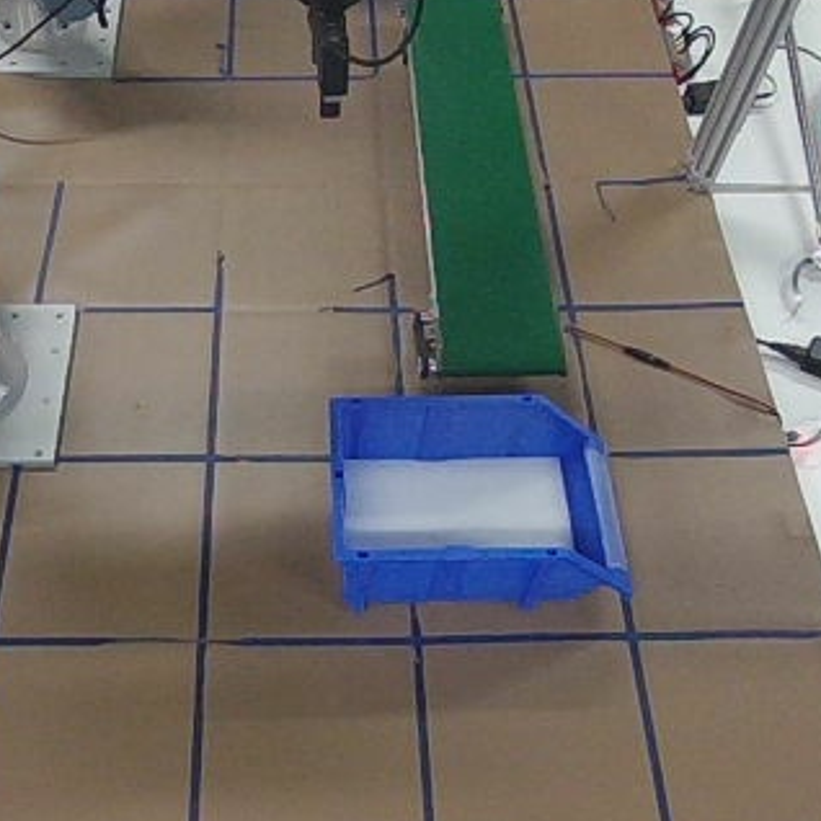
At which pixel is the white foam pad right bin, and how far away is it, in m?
(385, 502), 1.113 m
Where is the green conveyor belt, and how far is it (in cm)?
(494, 303), 121.1 cm
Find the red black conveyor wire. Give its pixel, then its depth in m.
(638, 354), 1.256 m
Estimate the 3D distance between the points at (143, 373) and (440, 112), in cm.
59.3
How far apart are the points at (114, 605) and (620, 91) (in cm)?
113.9
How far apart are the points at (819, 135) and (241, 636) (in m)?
1.239
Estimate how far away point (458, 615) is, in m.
1.075
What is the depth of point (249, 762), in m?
0.998
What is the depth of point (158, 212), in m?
1.392
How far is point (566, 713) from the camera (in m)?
1.018
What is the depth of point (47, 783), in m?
0.987
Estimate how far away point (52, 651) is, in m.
1.058
